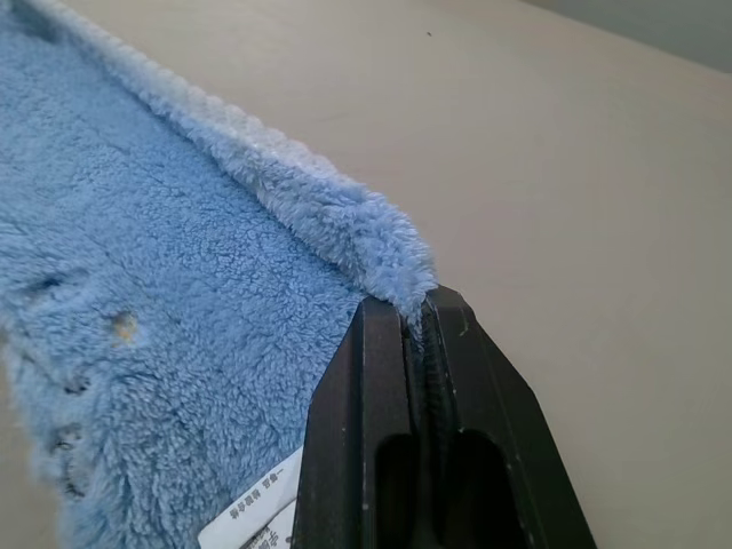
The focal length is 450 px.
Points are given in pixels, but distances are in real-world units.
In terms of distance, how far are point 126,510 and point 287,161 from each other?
82mm

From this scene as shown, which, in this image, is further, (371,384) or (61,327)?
(61,327)

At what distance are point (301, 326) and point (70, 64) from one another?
0.14m

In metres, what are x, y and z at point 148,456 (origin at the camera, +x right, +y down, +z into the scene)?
(-0.038, 0.033, 0.081)

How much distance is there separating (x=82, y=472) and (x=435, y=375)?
0.06 metres

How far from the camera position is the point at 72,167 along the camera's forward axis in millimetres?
130

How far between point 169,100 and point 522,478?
14.5 centimetres

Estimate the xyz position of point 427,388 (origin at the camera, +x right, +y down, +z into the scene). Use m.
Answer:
(0.011, 0.018, 0.072)

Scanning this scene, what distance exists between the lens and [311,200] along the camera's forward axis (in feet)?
0.35

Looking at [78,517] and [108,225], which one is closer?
[78,517]

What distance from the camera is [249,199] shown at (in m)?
0.12

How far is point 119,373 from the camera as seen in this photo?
88 mm

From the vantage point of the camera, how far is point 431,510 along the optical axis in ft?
0.22

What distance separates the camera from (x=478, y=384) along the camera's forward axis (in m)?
0.07

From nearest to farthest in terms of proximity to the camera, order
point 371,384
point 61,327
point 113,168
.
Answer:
point 371,384 → point 61,327 → point 113,168

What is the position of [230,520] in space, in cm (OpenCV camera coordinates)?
(-2.1, 4.1, 7.4)

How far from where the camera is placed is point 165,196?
0.399 feet

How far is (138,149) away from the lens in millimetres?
134

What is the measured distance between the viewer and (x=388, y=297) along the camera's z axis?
0.09 m

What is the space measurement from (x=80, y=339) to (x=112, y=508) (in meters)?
0.03

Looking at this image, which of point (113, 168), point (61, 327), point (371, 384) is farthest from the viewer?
point (113, 168)
